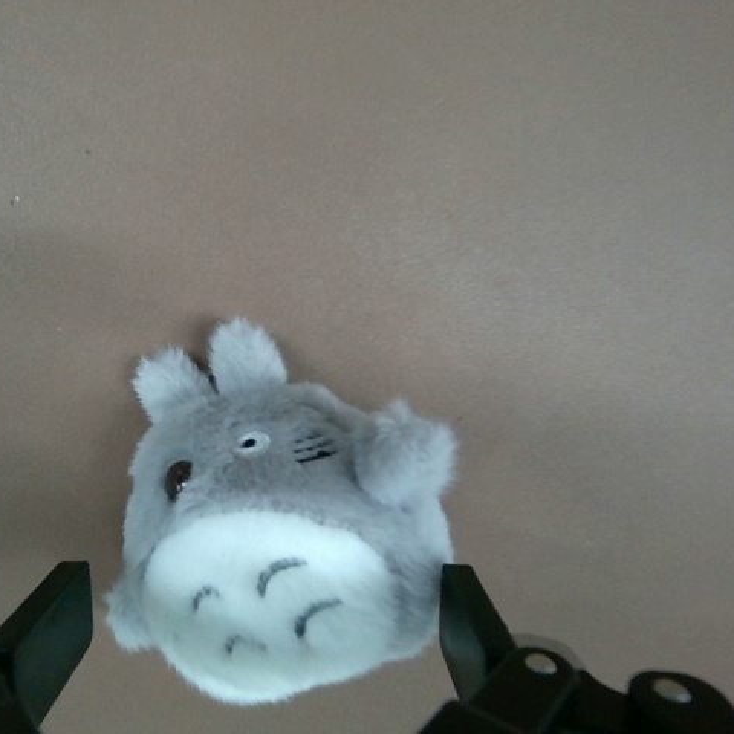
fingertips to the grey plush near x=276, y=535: 0.051 metres.
